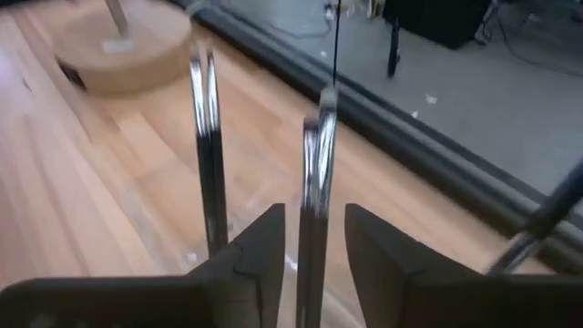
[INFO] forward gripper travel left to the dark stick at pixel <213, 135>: 36 millimeters
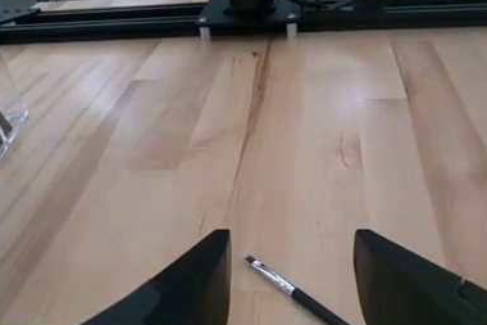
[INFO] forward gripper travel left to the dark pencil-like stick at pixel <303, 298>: 90 millimeters
